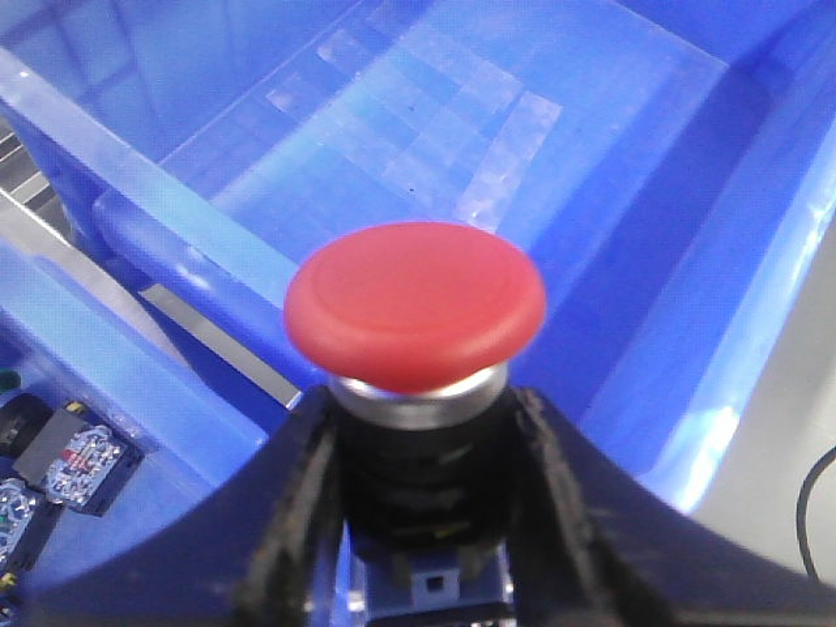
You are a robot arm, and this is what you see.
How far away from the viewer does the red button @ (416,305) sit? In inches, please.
It's 3.6 in away.
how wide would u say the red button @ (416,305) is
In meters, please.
Probably around 0.038 m.
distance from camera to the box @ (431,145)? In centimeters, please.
That's 44.1 cm.
